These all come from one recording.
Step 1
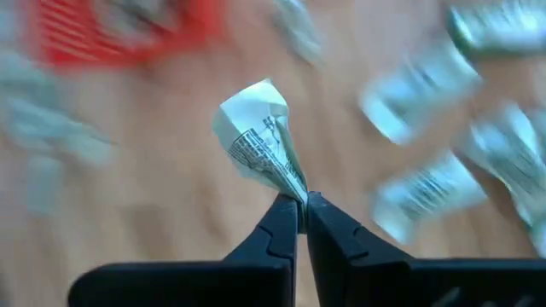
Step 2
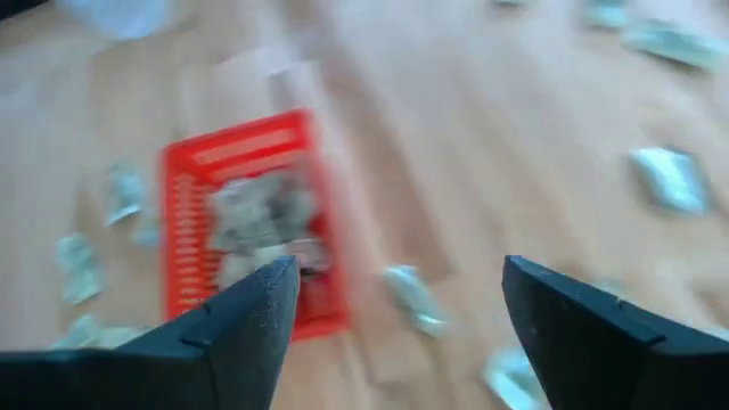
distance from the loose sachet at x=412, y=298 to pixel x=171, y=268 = 16 cm
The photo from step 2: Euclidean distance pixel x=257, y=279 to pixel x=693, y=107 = 34 cm
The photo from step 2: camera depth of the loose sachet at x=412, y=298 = 26 cm
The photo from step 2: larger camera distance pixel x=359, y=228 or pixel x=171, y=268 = pixel x=359, y=228
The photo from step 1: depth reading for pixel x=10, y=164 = 26 cm
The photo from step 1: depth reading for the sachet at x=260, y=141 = 11 cm
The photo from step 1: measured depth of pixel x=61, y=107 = 24 cm
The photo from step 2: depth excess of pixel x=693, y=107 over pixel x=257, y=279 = 19 cm
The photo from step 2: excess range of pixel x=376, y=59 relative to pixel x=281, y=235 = 6 cm
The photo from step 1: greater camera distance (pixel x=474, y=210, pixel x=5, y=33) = pixel x=5, y=33
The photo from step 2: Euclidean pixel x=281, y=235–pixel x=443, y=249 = 12 cm
